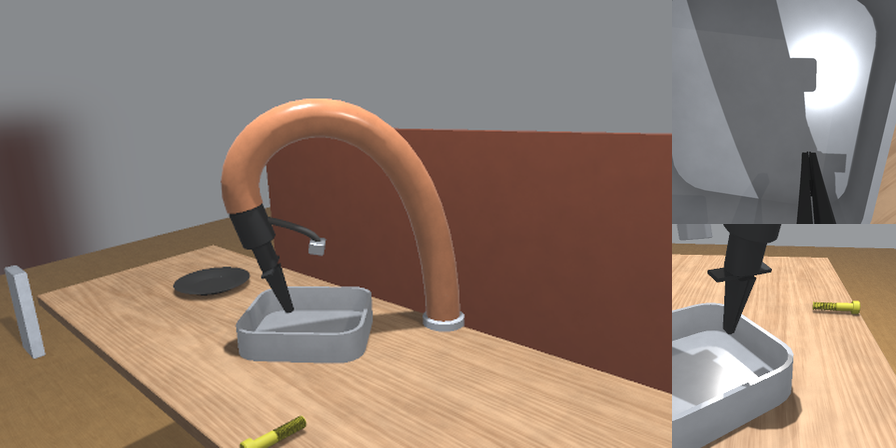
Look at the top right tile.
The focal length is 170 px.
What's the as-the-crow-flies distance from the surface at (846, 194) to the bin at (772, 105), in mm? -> 144
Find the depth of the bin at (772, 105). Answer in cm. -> 20.9
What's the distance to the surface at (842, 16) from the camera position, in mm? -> 178
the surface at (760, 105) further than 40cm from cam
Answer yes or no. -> no
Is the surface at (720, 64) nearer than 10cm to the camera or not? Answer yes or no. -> no
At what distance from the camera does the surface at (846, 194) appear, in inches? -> 8.3
